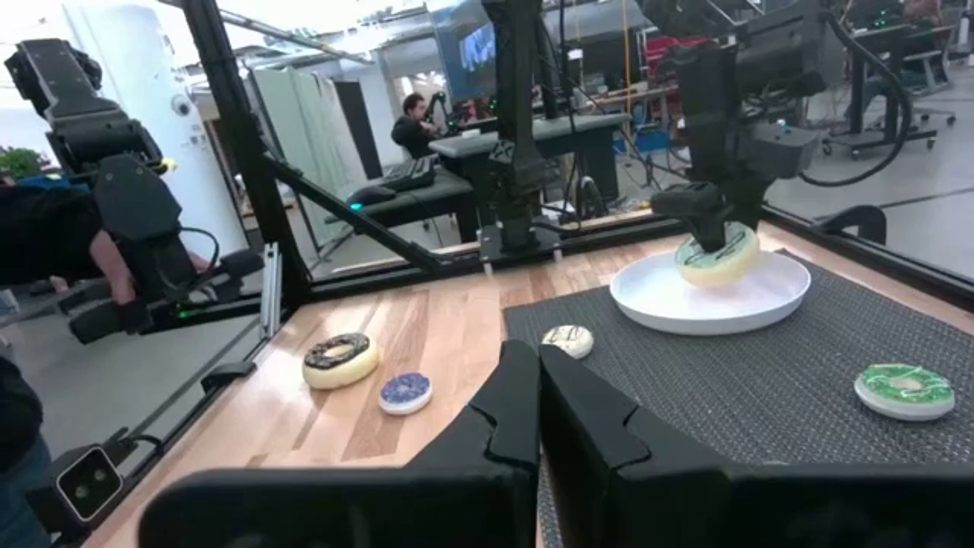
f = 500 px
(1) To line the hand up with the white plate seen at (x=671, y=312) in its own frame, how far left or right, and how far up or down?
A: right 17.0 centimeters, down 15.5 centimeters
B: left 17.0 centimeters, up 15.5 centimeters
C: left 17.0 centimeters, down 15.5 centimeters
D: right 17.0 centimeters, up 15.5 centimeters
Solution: A: right 17.0 centimeters, down 15.5 centimeters
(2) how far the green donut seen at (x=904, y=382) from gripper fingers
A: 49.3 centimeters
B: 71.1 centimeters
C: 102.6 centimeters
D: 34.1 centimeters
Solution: D: 34.1 centimeters
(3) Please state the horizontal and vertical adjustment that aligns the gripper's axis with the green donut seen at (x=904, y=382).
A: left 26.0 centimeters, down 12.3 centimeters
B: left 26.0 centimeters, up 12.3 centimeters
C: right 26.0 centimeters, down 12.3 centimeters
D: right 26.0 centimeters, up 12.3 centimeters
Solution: C: right 26.0 centimeters, down 12.3 centimeters
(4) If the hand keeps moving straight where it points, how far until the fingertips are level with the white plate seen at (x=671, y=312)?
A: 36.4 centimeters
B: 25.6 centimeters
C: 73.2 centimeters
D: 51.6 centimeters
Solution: A: 36.4 centimeters
